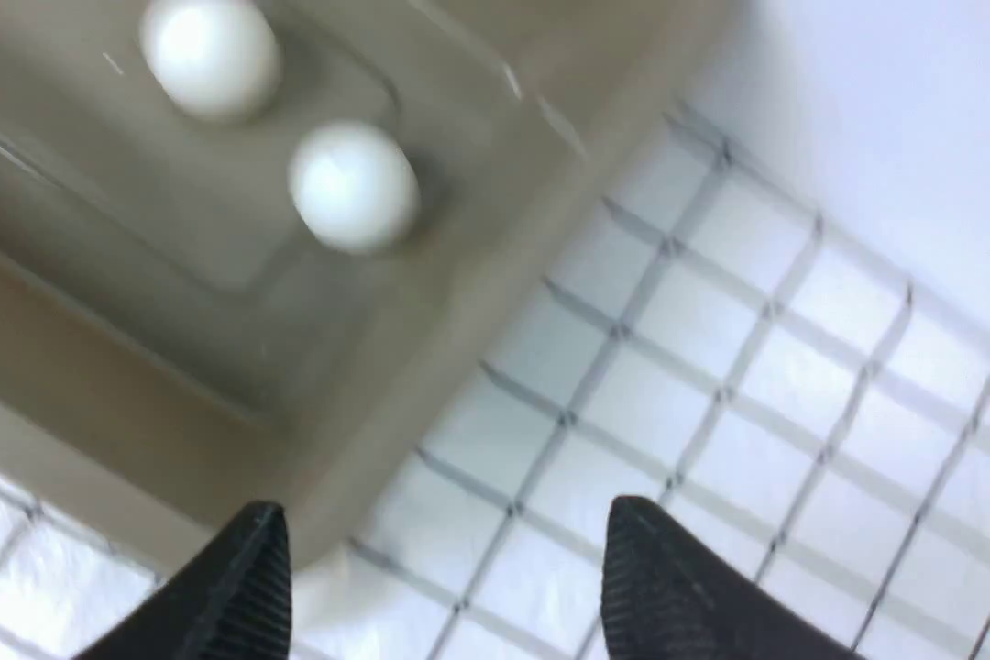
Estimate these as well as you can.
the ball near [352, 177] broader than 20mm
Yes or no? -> Yes.
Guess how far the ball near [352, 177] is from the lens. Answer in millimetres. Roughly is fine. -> 259mm.
